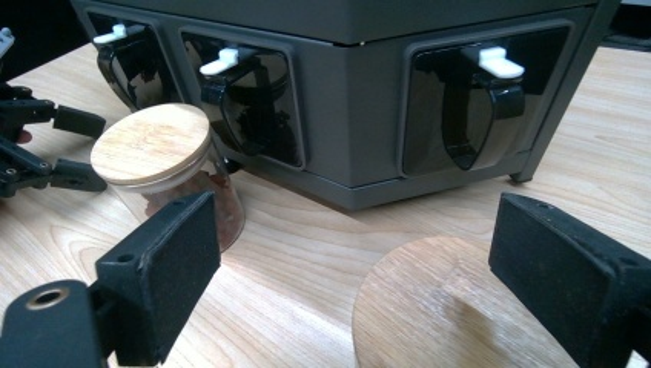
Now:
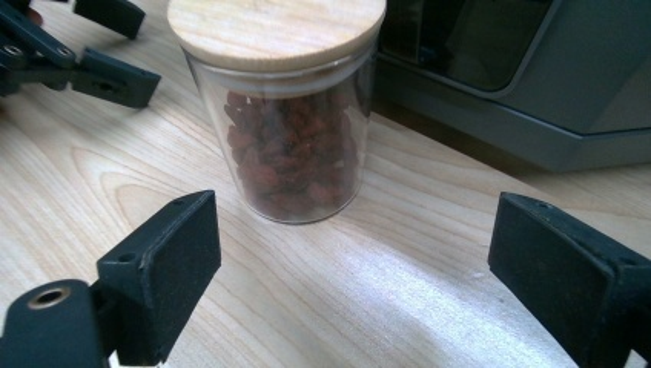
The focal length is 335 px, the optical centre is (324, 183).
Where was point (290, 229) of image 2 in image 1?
hidden
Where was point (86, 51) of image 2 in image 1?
[59, 161]
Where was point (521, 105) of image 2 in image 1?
[318, 172]
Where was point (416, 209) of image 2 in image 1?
[276, 243]
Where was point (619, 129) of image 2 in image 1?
[373, 182]
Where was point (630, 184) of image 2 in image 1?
[420, 211]
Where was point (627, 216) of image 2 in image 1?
[412, 233]
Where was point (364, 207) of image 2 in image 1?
[241, 246]
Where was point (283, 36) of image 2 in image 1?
[146, 163]
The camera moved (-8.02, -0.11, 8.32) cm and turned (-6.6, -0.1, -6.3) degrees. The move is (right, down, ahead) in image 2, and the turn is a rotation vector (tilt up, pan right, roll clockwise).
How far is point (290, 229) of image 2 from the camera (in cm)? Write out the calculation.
Match in image 1: hidden, so can't triangulate
Depth ≈ 15.2 cm
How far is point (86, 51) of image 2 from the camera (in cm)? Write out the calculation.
Match in image 1: (59, 161)
Lens distortion: small
With the camera's turn undone = (59, 161) rotated by (6.6, 0.1, 6.3) degrees = (61, 92)
Parallax in y = 92 − 51 = 41 px
Pixels from centre = 92 − 183 = -91 px
Depth = (focal length × move down − pixels from centre × move ahead) ÷ parallax = (335 × (-0.11) − (-91) × 8.32) ÷ 41 = (-36.85 − (-757.12)) ÷ 41 = 720.27 ÷ 41 = 17.6 cm
